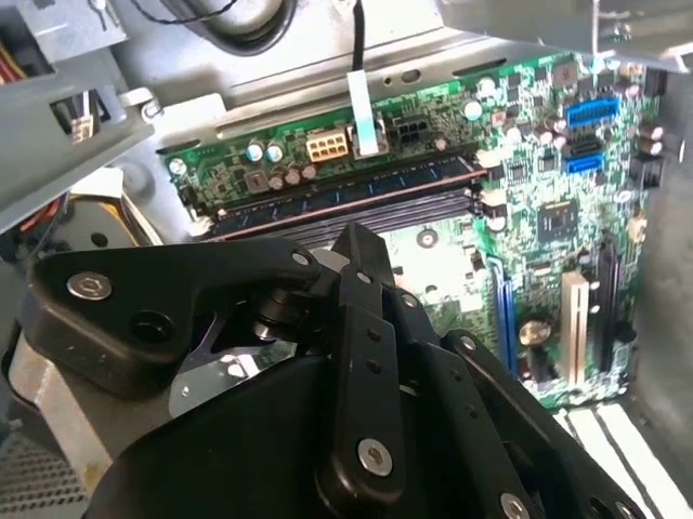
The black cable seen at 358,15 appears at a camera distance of 18.6 cm.
